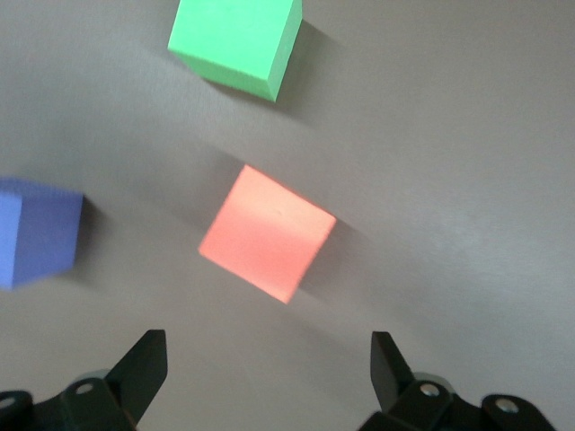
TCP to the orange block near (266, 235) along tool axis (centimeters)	5
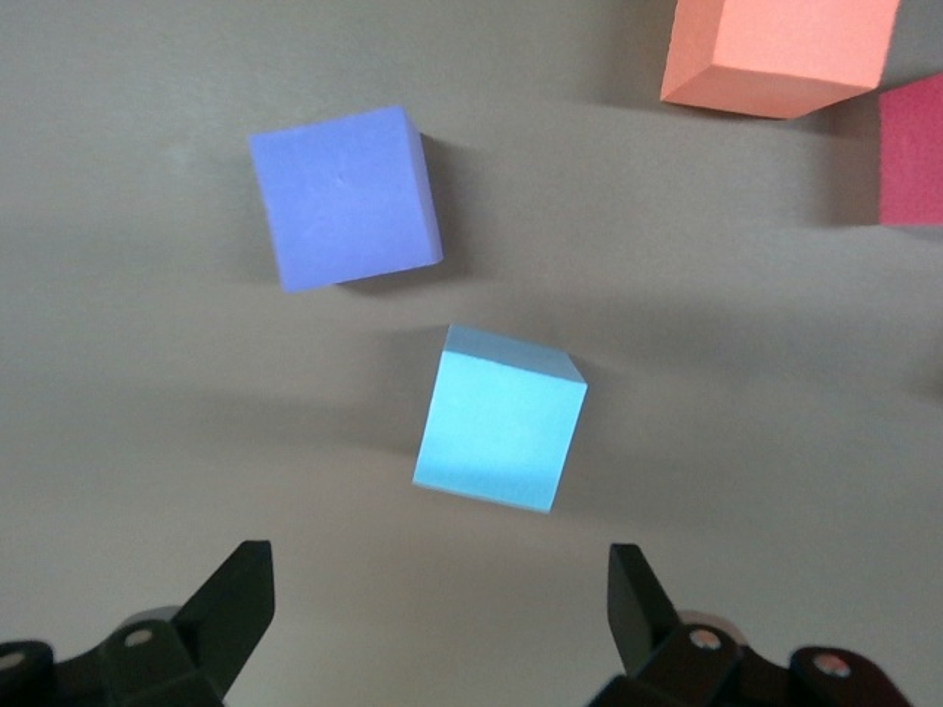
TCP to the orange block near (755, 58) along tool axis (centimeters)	5
